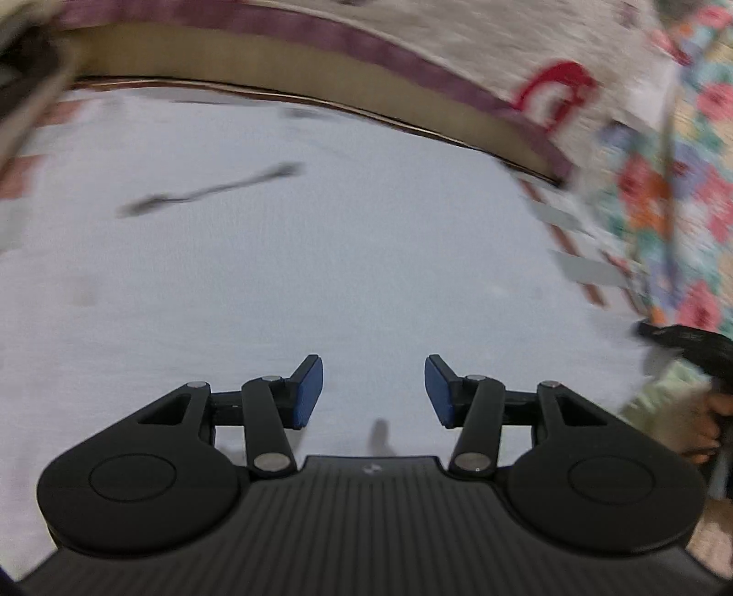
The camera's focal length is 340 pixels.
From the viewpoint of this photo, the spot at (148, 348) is 186mm away.
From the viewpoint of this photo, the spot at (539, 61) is 470mm away.
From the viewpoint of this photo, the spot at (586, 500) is 45mm away.
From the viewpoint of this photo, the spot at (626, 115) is 541mm away.
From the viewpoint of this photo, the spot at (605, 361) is 405mm away.
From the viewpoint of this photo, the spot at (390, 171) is 422mm away.
